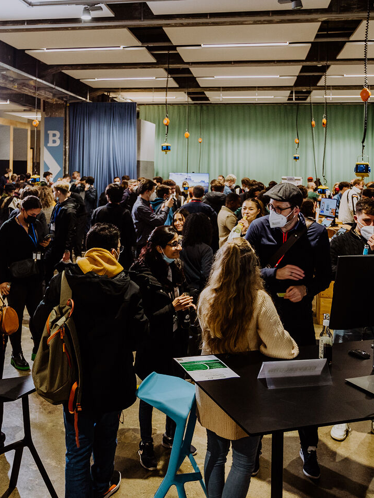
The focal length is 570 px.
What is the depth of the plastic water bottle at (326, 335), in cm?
253.9
